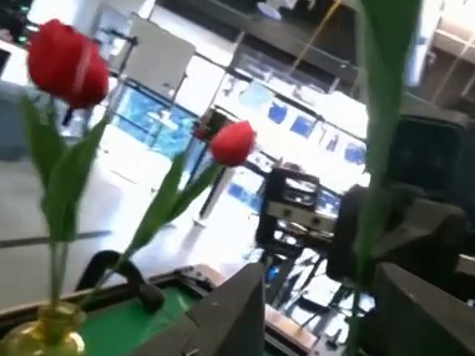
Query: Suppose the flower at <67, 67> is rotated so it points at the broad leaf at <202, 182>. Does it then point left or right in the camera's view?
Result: right
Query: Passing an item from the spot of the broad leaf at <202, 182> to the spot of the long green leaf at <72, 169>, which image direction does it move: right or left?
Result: left
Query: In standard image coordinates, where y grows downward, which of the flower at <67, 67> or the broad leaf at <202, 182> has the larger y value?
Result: the broad leaf
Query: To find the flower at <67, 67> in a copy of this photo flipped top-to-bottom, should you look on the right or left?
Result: left
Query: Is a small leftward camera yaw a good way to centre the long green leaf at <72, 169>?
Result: yes
